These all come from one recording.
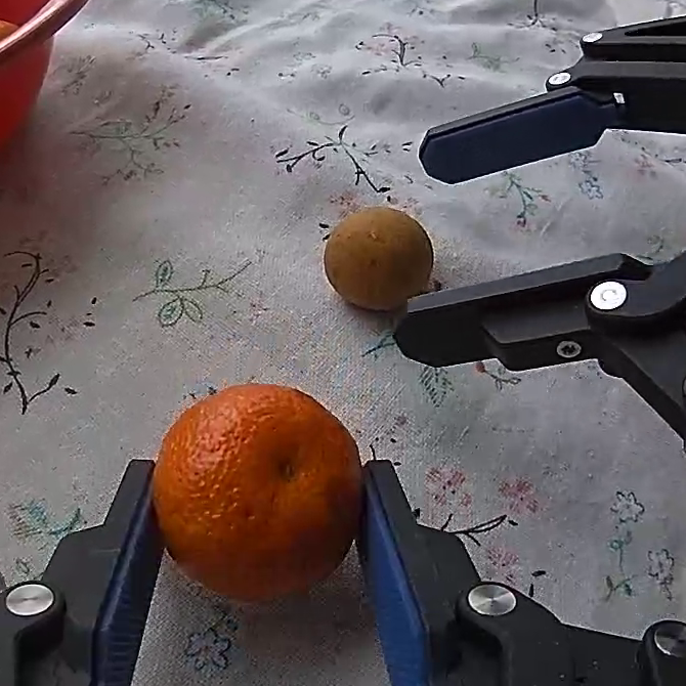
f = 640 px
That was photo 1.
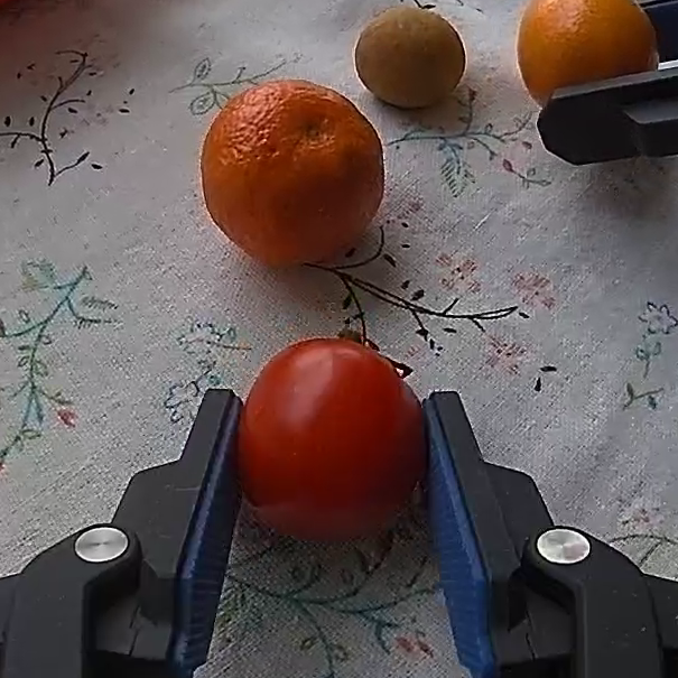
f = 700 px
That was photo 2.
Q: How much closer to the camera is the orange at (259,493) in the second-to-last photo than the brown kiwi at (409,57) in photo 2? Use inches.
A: 3.2 inches
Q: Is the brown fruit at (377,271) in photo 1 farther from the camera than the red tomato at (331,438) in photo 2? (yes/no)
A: yes
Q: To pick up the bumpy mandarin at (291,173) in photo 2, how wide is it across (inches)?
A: 1.6 inches
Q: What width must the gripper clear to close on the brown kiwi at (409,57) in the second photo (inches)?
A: 1.3 inches
